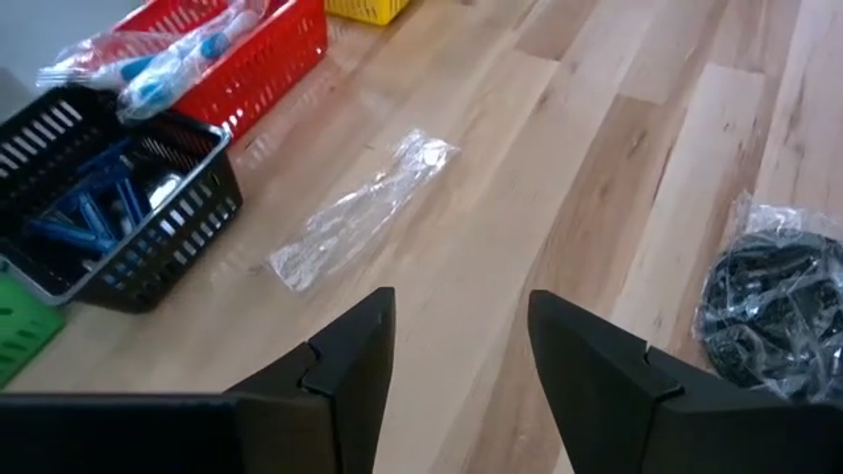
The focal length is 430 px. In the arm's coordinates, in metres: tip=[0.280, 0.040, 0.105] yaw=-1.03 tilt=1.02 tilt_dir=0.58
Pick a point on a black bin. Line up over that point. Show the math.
Black bin: at (62, 131)
Going straight down, the gripper lands at: (462, 423)
Gap right in the picture ≈ -0.258 m
Gap up in the picture ≈ 0.181 m
Picture right, in the arm's axes = (cos(yaw), sin(yaw)) = (cos(-1.03), sin(-1.03)) = (0.515, -0.857)
Picture up, in the arm's axes = (-sin(yaw), cos(yaw)) = (0.857, 0.515)
Move = gap right * picture right + gap up * picture up = -0.258 * (0.515, -0.857) + 0.181 * (0.857, 0.515) = (0.022, 0.314) m
Goal = tip + move = (0.280, 0.040) + (0.022, 0.314) = (0.302, 0.354) m
Length of the move = sqrt(0.022^2 + 0.314^2) = 0.315 m
Lined up already (within 0.02 m)? 0.315 >= 0.02, so no
